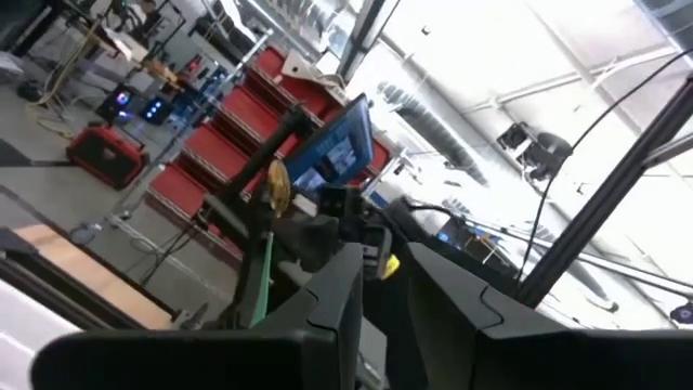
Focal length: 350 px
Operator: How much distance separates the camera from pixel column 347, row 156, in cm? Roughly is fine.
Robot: 137 cm
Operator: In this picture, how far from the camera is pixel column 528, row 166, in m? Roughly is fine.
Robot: 3.58 m
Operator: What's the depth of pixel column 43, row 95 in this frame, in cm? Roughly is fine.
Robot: 349 cm
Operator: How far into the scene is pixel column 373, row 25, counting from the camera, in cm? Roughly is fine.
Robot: 293 cm
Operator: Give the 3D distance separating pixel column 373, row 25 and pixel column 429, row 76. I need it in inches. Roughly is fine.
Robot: 48 in
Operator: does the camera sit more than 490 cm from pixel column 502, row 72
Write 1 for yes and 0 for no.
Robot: 0
